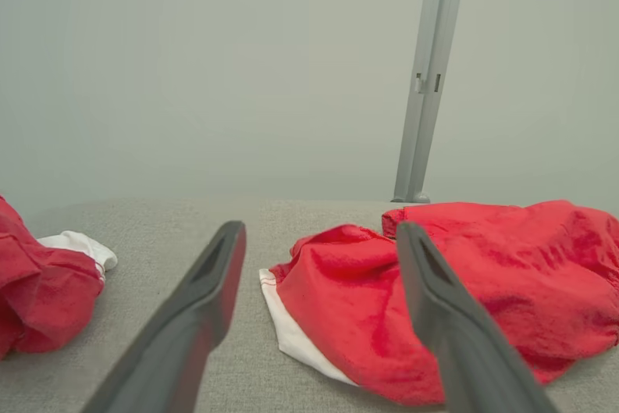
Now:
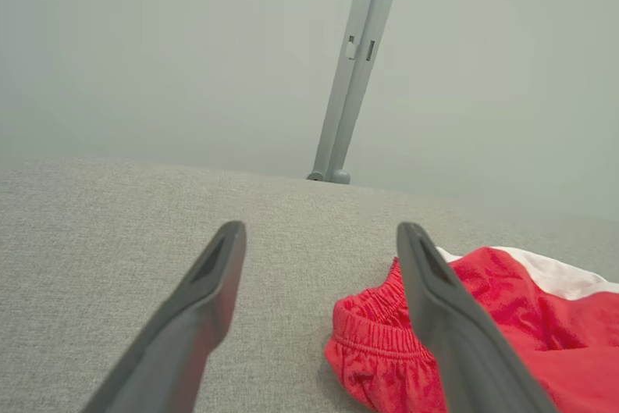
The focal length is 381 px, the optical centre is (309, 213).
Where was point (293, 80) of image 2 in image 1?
[370, 118]
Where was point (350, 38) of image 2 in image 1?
[417, 75]
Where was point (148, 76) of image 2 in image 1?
[248, 131]
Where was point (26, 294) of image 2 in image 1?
hidden
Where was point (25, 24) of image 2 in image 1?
[154, 102]
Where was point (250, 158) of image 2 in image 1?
[336, 191]
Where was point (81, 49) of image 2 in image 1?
[196, 116]
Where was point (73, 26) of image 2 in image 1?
[190, 98]
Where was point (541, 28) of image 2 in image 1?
[606, 37]
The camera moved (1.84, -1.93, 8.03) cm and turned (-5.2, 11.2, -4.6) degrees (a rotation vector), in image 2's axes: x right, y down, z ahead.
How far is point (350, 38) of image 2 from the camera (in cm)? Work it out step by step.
Match in image 1: (417, 75)
Lens distortion: small
With the camera's turn undone = (417, 75) rotated by (5.2, -11.2, 4.6) degrees = (354, 47)
Shift in y = 47 - 38 = 9 px, too small to triangulate
Depth ≈ 67.3 cm
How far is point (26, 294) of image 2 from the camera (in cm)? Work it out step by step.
Match in image 1: hidden, so can't triangulate
Depth ≈ 22.5 cm
